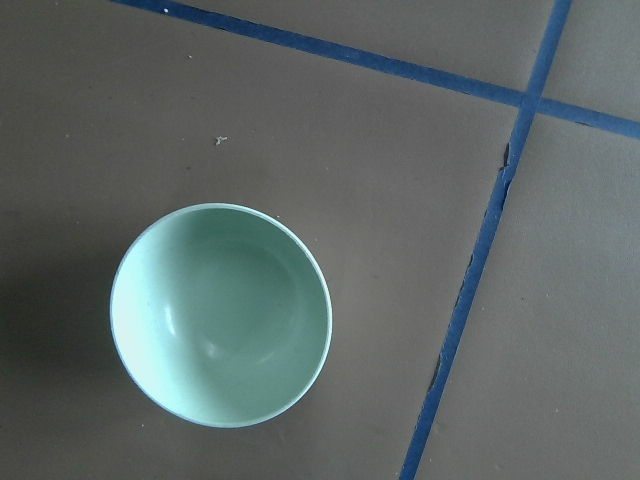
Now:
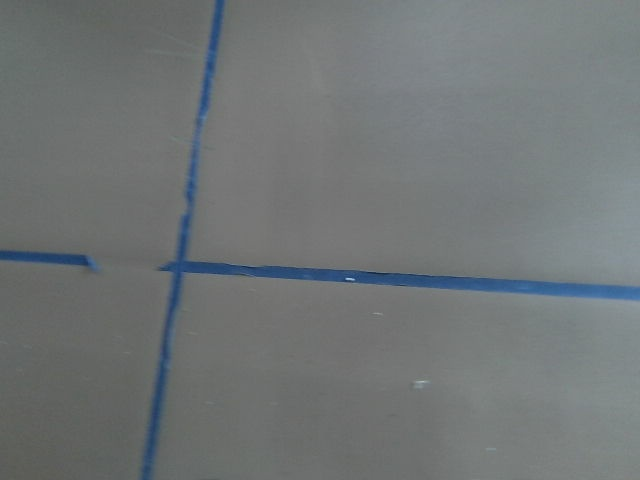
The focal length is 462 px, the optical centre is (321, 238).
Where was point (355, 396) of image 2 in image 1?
[150, 142]
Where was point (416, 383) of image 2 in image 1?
[218, 139]
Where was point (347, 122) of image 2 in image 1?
out of view
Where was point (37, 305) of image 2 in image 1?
out of view
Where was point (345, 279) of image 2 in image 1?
[162, 10]
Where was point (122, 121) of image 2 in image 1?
out of view
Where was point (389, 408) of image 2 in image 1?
[183, 160]
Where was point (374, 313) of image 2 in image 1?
[186, 55]
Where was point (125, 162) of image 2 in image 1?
out of view
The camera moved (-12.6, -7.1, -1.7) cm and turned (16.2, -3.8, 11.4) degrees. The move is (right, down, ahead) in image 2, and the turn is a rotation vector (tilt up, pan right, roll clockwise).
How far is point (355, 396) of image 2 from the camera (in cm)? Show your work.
In image 1: (150, 142)
Lens distortion: small
With the camera's turn undone = (150, 142) rotated by (-16.2, 3.8, -11.4) degrees = (183, 305)
Shift in x = 183 − 355 = -172 px
Pixels from centre = 183 − 321 = -138 px
Depth = (focal length × move right − pixels from centre × move ahead) / shift = (462 × (-12.6) − (-138) × (-1.7)) / (-172) = (-5821.2 − 234.6) / (-172) = -6055.8 / (-172) = 35.2 cm
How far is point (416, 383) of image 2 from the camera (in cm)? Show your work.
In image 1: (218, 139)
Lens distortion: small
With the camera's turn undone = (218, 139) rotated by (-16.2, 3.8, -11.4) degrees = (247, 289)
Shift in x = 247 − 416 = -169 px
Pixels from centre = 247 − 321 = -74 px
Depth = (focal length × move right − pixels from centre × move ahead) / shift = (462 × (-12.6) − (-74) × (-1.7)) / (-169) = (-5821.2 − 125.8) / (-169) = -5947 / (-169) = 35.2 cm
